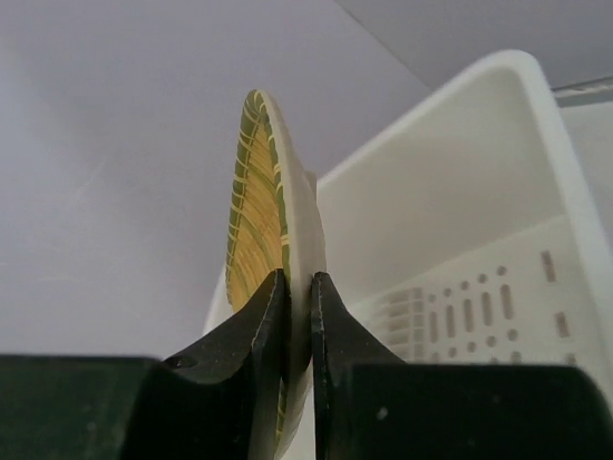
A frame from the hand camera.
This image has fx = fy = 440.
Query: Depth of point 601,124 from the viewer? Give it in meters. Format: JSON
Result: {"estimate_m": 0.373}
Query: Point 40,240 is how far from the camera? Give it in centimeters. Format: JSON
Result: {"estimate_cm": 41.1}
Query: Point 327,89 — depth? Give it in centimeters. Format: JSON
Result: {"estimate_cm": 51.6}
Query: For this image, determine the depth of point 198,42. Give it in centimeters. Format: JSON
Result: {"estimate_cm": 44.8}
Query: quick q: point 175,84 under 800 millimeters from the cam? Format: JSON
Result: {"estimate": true}
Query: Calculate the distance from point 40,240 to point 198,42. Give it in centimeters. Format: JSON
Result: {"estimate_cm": 24.6}
